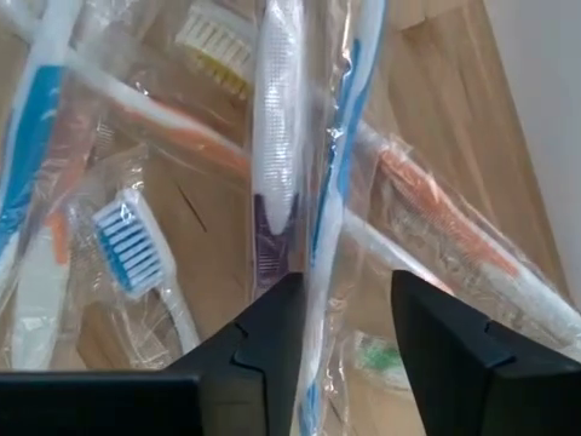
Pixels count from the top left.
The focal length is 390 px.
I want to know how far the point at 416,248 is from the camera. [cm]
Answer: 12.3 cm
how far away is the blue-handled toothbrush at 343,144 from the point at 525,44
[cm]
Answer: 6.7 cm
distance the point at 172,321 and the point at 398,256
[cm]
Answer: 7.4 cm
